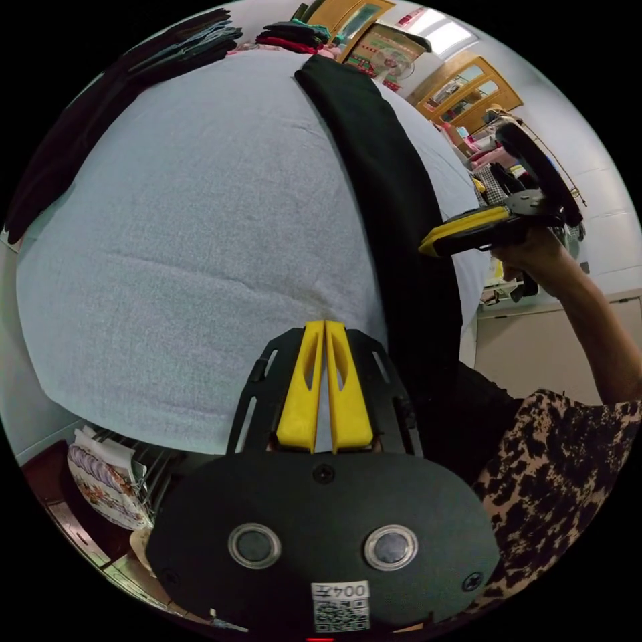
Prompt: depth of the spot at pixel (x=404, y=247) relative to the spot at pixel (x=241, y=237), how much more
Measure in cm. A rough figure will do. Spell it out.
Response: four centimetres

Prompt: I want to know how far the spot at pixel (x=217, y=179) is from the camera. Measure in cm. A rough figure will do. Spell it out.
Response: sixteen centimetres

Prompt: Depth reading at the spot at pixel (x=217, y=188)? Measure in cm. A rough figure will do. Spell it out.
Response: sixteen centimetres

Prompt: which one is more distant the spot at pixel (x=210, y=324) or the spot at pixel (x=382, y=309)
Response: the spot at pixel (x=382, y=309)

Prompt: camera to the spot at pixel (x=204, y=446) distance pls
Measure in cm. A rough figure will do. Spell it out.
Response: fifteen centimetres

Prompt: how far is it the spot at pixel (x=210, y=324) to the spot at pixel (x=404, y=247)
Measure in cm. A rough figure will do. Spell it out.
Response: twenty-four centimetres

